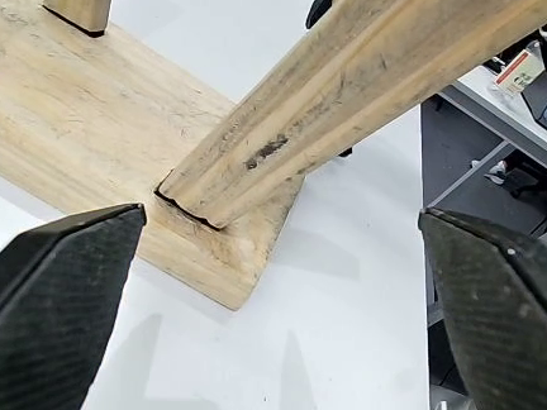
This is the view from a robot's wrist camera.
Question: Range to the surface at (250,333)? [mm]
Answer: 196 mm

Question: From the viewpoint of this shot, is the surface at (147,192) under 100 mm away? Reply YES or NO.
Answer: NO

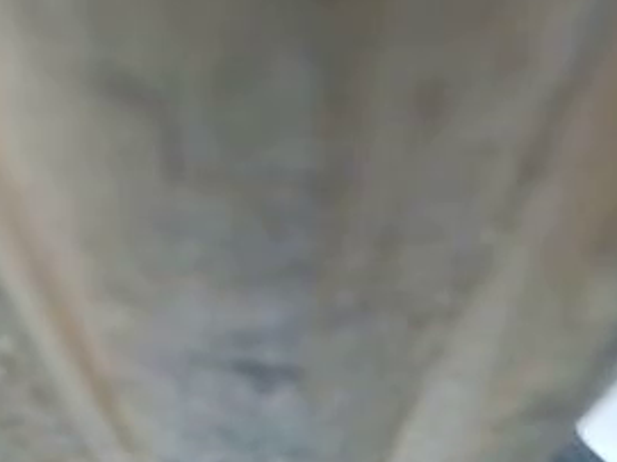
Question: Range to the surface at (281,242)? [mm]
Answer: 35 mm

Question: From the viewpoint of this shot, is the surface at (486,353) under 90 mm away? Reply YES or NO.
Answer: YES

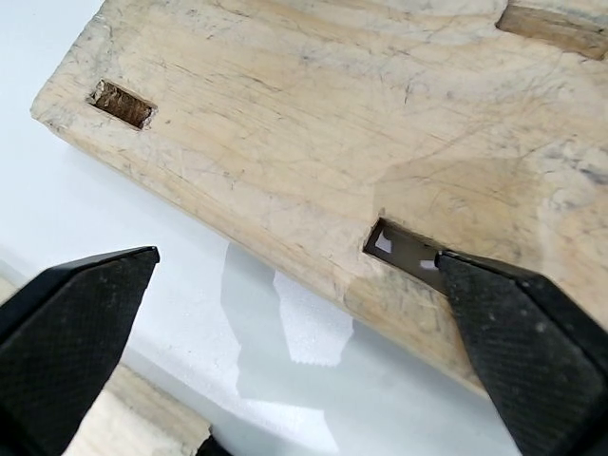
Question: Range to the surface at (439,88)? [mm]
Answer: 96 mm

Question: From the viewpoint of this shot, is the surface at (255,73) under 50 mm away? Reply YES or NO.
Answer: NO

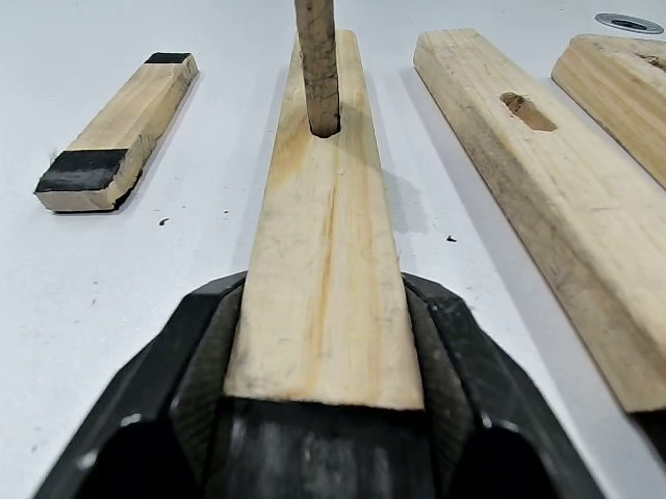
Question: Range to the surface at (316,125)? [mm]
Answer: 116 mm

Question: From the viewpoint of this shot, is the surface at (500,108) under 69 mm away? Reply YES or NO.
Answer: NO

